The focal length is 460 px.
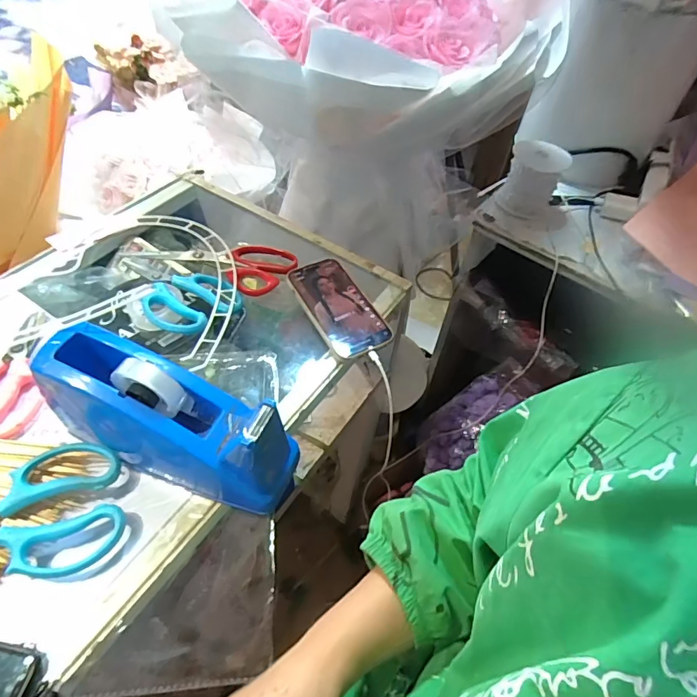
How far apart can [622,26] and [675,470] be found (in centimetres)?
70.8

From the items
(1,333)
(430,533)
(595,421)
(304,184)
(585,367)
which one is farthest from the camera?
(585,367)

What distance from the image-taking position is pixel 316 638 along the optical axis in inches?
11.00

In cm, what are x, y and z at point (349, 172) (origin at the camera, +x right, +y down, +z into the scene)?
(0.1, -24.8, 64.7)

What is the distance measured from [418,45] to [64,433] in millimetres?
538

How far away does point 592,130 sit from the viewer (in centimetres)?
84.2

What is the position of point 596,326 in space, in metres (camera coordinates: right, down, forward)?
(0.414, -0.037, 0.770)

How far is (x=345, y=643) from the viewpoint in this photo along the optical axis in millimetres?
277

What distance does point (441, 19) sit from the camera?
1.620ft

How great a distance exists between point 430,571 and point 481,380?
0.615 meters

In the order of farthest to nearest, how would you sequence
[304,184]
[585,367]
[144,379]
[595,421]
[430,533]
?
[585,367] → [304,184] → [144,379] → [430,533] → [595,421]

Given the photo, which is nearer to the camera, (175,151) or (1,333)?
(1,333)

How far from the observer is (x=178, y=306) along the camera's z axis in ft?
1.646

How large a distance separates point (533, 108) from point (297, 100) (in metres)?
0.465

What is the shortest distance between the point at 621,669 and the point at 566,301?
70.2 centimetres

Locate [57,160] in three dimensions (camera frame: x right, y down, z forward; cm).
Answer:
(-44.6, -28.8, 70.7)

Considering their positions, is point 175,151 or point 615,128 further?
point 175,151

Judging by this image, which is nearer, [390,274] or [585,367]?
[390,274]

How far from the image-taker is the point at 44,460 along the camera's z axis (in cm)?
39.2

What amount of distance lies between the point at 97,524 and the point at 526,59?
61.6 centimetres

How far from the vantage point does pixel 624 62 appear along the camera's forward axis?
0.681m

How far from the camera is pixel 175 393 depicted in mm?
368

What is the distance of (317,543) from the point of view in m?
1.055
